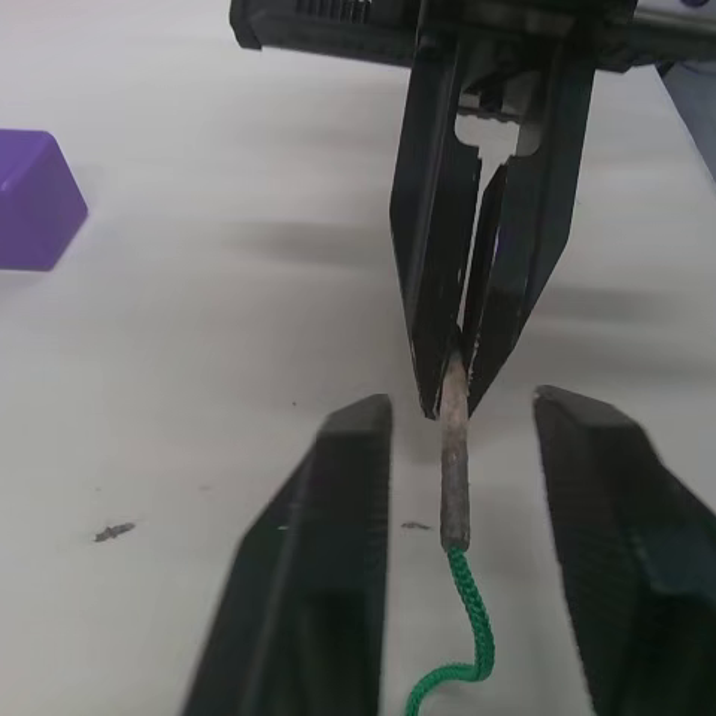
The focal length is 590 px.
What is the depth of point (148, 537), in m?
0.120
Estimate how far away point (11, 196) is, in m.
0.147
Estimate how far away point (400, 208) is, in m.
0.110
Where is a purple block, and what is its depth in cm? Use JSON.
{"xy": [9, 202], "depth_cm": 14.8}
